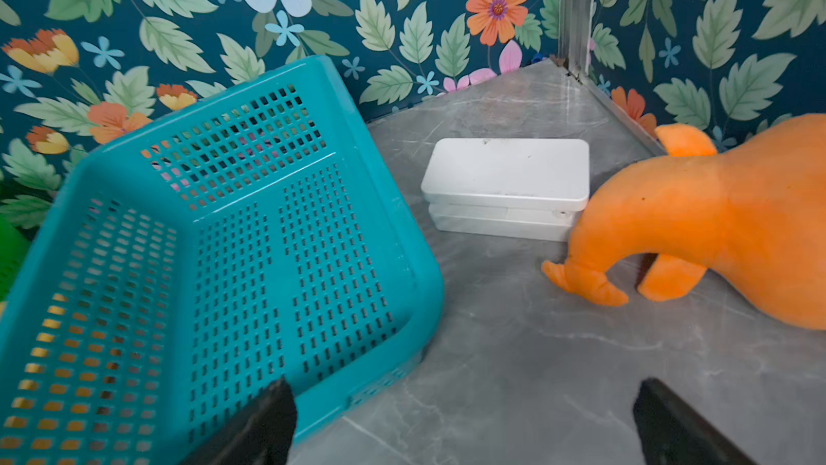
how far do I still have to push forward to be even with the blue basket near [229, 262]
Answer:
Approx. 22.8 centimeters.
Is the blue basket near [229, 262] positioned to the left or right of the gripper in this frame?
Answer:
Pretty sure it's left.
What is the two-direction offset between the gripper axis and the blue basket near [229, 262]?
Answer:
It's 23.6 centimeters to the left and 12.3 centimeters down in the gripper's frame.
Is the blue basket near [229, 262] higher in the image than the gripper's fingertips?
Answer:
Yes.
